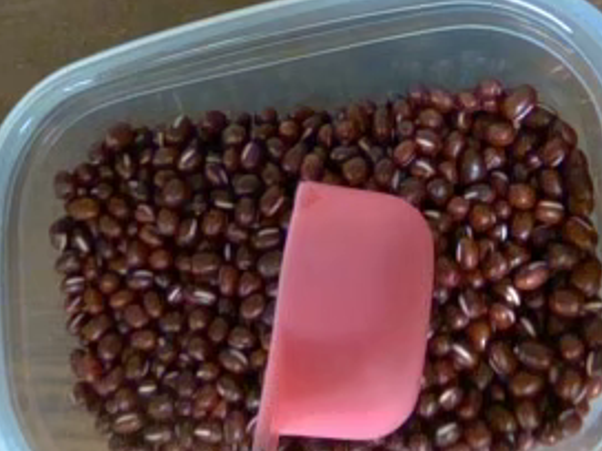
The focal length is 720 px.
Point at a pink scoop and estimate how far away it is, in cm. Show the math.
Pixel: (355, 277)
Edges: (333, 437), (372, 192)
Size in pixels = √((372 − 333)² + (437 − 192)²) = 248 px
Physical size ≈ 3.9 cm
Distance from the camera = focal length × physical size / size in pixels = 720 × 3.9 / 248 = 11.3 cm
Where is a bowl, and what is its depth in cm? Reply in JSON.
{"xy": [452, 25], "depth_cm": 15.0}
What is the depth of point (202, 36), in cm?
16.7
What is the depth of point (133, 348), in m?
0.195
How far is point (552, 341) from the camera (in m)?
0.162
